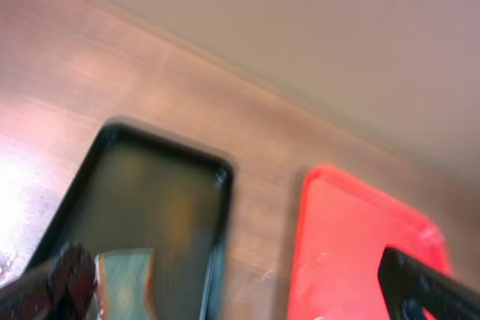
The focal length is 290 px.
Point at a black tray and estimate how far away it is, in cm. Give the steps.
Location: (148, 196)
Edge pixels: (66, 192), (224, 251)
Apparent size = sqrt((224 - 66)^2 + (251 - 192)^2) = 169 px
True size: about 19.3 cm
Distance = focal length * true size / apparent size = 290 * 19.3 / 169 = 33.1 cm
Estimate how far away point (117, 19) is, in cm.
52.2
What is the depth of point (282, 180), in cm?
47.1
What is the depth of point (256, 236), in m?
0.40
